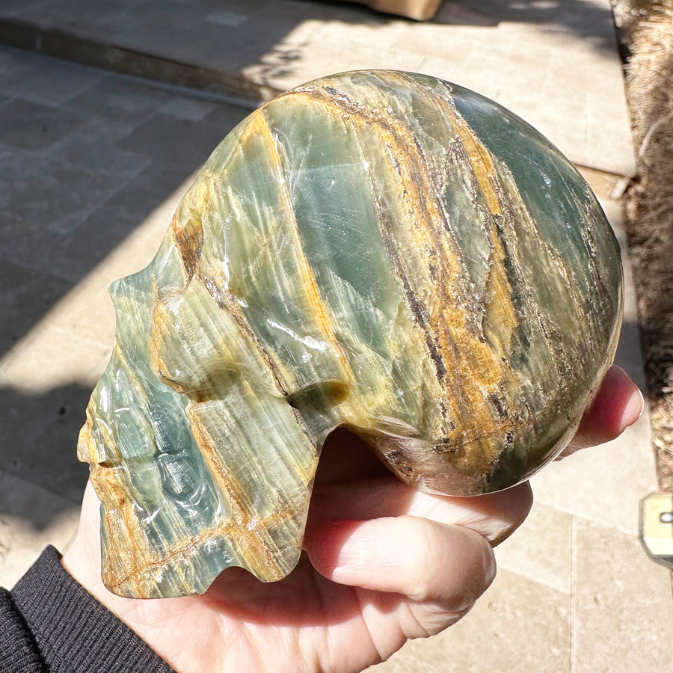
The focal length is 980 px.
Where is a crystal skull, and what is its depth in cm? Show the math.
Position in the image: (347, 325)
Edge pixels: (104, 505), (564, 161)
Apparent span = sqrt((564 - 104)**2 + (505 - 161)**2) = 574 px
True span ~ 11.5 cm
Depth = focal length * true span / apparent span = 980 * 11.5 / 574 = 19.6 cm
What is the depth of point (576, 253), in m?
0.196
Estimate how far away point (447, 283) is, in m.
0.189
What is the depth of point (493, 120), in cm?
20.3
